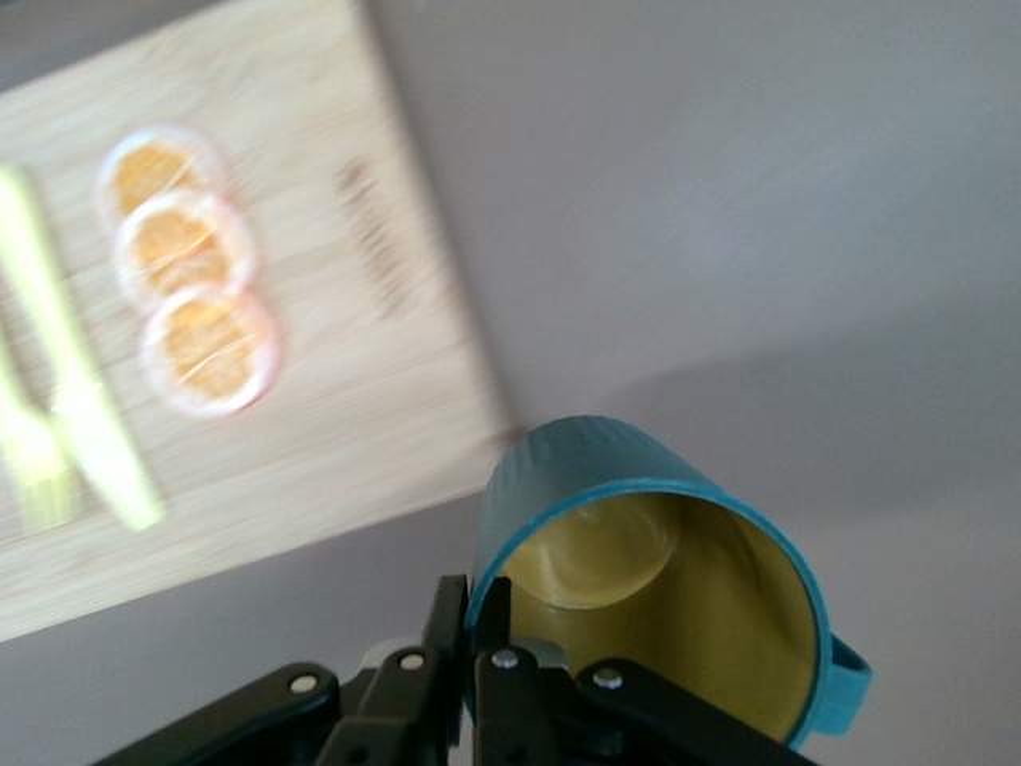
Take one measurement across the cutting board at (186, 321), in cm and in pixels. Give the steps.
Real size ≈ 23.5 cm
Edges: (101, 55), (262, 558)
Apparent size = sqrt((262 - 101)^2 + (558 - 55)^2) = 528 px
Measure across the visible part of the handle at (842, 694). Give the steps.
Real size ≈ 2.1 cm
Edges: (833, 734), (853, 652)
Apparent size = sqrt((853 - 833)^2 + (734 - 652)^2) = 84 px
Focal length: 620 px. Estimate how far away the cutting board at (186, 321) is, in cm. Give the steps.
Distance from the camera = focal length * real size / apparent size = 620 * 23.5 / 528 = 27.6 cm
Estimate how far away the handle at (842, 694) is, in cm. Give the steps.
Distance from the camera = focal length * real size / apparent size = 620 * 2.1 / 84 = 15.5 cm
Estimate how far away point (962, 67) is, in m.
0.262
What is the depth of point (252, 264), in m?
0.270
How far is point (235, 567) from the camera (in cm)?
30.2
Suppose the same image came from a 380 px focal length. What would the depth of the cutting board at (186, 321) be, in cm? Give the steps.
Distance from the camera = focal length * real size / apparent size = 380 * 23.5 / 528 = 16.9 cm
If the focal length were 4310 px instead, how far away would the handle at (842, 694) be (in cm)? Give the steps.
Distance from the camera = focal length * real size / apparent size = 4310 * 2.1 / 84 = 107.8 cm
